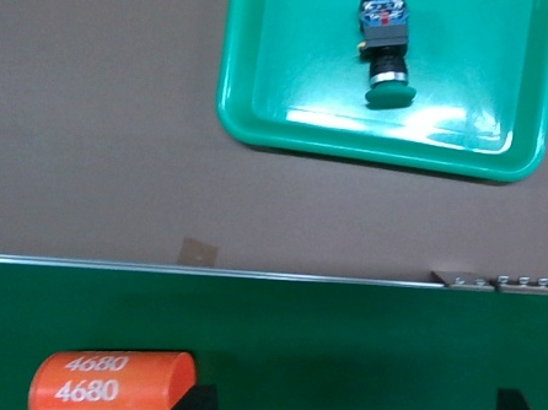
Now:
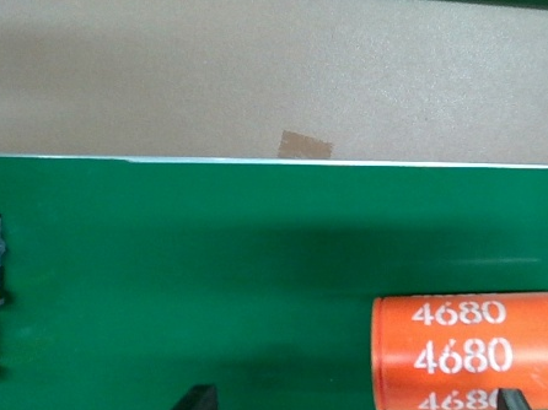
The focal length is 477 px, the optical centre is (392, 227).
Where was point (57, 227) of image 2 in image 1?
[11, 310]
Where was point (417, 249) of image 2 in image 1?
[254, 332]
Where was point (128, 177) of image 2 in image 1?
[65, 279]
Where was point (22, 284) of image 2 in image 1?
out of view
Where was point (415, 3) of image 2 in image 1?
[280, 158]
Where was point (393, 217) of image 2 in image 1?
[240, 312]
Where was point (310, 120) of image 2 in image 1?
[203, 232]
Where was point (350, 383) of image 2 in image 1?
out of view
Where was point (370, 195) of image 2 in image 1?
[225, 297]
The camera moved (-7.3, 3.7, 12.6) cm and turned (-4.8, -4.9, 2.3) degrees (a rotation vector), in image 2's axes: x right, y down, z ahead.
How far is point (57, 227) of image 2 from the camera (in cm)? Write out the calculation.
In image 1: (11, 310)
Lens distortion: small
Without the rotation = (11, 310) rotated by (4.8, 4.9, -2.3) degrees = (80, 279)
Disparity in y = 279 - 227 = 52 px
Pixels from centre = 279 - 227 = 52 px
Depth = (focal length · move down - pixels from centre · move ahead) / disparity = (477 · 3.7 - 52 · 12.6) / 52 = (1764.9 - 655.2) / 52 = 1109.7 / 52 = 21.3 cm
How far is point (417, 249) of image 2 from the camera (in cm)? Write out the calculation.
In image 1: (254, 332)
Lens distortion: small
Without the rotation = (254, 332) rotated by (4.8, 4.9, -2.3) degrees = (302, 294)
Disparity in x = 302 - 417 = -115 px
Pixels from centre = 302 - 392 = -90 px
Depth = (focal length · move right - pixels from centre · move ahead) / disparity = (477 · (-7.3) - (-90) · 12.6) / (-115) = (-3482.1 - (-1134)) / (-115) = -2348.1 / (-115) = 20.4 cm
